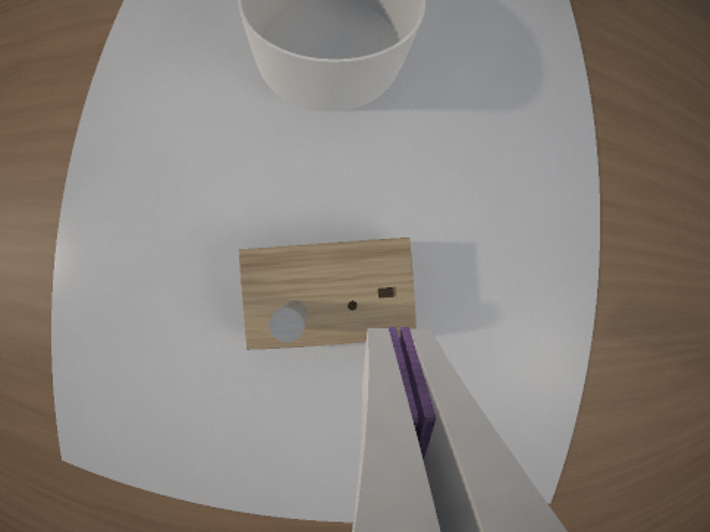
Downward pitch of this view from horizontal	84°
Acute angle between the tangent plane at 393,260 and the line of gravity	90°
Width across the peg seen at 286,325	11 mm
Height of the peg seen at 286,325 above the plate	31 mm
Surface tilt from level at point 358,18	0°
